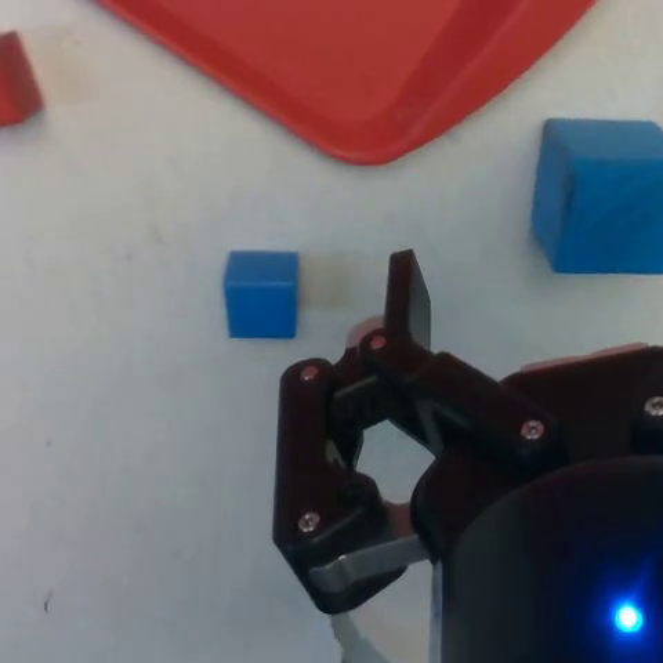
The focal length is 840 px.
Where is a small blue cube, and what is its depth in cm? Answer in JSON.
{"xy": [263, 293], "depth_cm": 35.3}
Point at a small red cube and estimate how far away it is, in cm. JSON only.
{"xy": [15, 79], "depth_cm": 31.1}
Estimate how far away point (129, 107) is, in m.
0.336
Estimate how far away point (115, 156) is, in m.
0.346
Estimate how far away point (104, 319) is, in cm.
38.3
